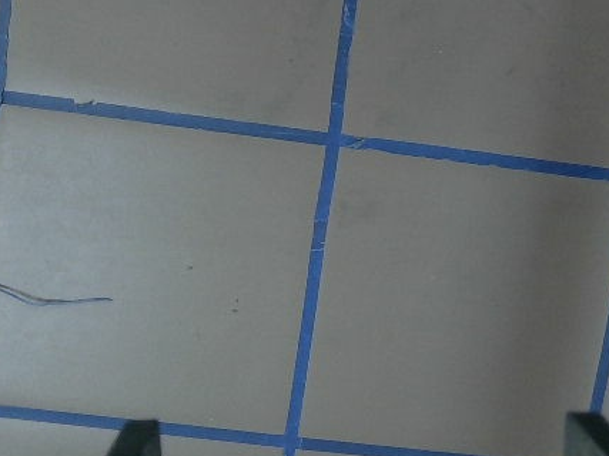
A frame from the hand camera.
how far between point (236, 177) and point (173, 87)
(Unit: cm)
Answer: It's about 8.0 centimeters.
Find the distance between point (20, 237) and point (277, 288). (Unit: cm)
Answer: They're about 19.5 centimeters apart.
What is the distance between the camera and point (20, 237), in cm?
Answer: Estimated at 49.7 centimeters.
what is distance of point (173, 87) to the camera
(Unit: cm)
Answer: Point (173, 87) sits about 48.2 centimeters away.
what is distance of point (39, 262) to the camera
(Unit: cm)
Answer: It's about 50.1 centimeters away.
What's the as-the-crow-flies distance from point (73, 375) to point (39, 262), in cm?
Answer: About 9.1 centimeters, straight-line.
